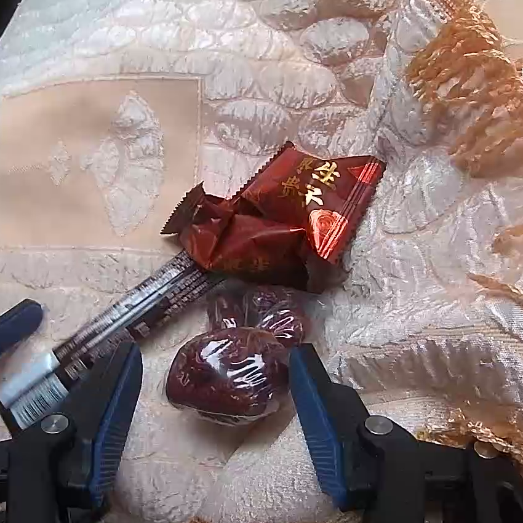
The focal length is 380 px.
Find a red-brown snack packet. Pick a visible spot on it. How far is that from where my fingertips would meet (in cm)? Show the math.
Where the fingertips would meet: at (217, 367), depth ≈ 12.9 cm
Red-brown snack packet: at (288, 226), depth ≈ 15.6 cm
Forward = object depth - fingertip depth = 15.6 - 12.9 = 2.7 cm
Right of the fingertips ≈ 3.0 cm
Down from the fingertips ≈ -5.2 cm
Total distance = √(forward² + right² + down²) = √(2.7² + 3.0² + (-5.2)²) = 6.6 cm
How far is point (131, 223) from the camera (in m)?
0.203
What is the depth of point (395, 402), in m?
0.081
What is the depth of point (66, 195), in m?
0.204
